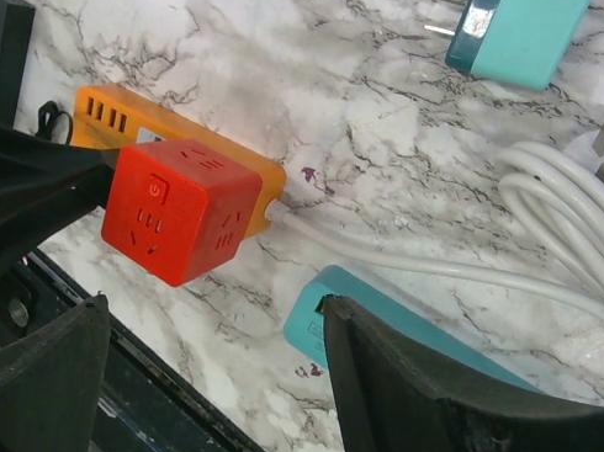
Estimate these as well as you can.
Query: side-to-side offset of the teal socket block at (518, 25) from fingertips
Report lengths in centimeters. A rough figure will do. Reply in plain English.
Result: The lateral offset of the teal socket block at (518, 25) from the gripper fingertips is 13 cm right.
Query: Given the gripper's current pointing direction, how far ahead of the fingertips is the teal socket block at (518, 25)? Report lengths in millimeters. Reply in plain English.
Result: The forward distance from the fingertips along the gripper's axis to the teal socket block at (518, 25) is 120 mm.
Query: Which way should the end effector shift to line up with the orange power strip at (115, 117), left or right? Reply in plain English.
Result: The lateral correction needed for the orange power strip at (115, 117) is to the left.
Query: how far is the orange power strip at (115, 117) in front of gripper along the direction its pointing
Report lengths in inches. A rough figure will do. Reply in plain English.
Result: The approach depth from the fingertips to the orange power strip at (115, 117) is about 8 in.
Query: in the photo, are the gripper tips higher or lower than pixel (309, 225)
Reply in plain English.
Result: The gripper tips are lower in the photo.
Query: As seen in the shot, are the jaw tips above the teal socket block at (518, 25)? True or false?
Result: False.
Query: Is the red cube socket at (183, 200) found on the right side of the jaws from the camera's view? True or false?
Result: False
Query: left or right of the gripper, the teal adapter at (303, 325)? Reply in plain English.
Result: To reach the teal adapter at (303, 325), the hand has to go right.
